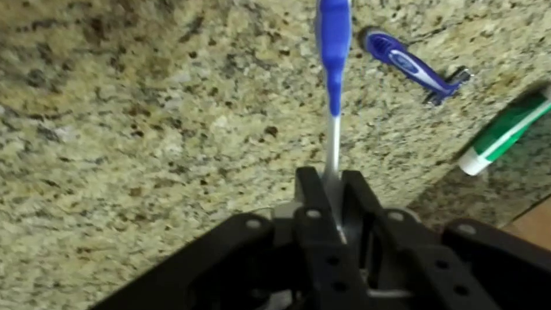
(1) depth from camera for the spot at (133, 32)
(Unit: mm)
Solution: 210 mm
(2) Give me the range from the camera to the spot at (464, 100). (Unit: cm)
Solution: 40.1 cm
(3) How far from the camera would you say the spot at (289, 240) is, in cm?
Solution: 12.4 cm
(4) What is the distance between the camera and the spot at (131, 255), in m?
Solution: 0.376 m
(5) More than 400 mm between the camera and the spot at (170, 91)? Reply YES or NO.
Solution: NO
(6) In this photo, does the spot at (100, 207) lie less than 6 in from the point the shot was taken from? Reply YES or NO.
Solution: NO
